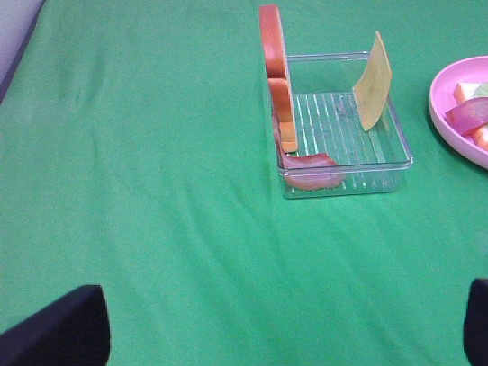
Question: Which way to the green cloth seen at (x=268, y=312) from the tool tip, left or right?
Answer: left

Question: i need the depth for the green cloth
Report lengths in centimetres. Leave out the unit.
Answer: 38.0

